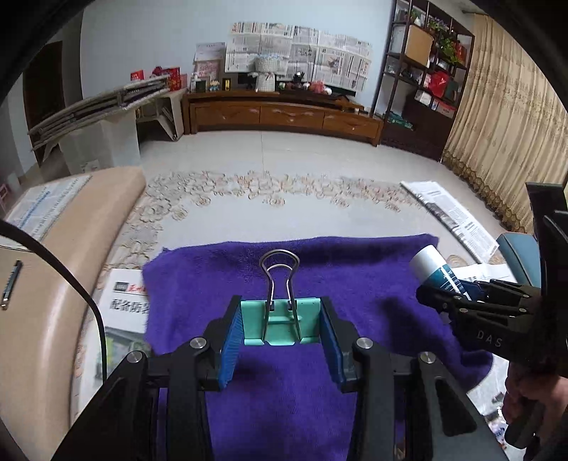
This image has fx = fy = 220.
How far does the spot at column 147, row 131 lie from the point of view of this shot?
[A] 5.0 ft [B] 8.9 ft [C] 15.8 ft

A

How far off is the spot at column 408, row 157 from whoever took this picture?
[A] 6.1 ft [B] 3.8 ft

A

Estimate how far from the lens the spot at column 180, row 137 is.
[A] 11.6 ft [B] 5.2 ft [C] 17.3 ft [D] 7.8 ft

B

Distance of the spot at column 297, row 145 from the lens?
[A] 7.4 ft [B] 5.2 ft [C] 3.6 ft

B

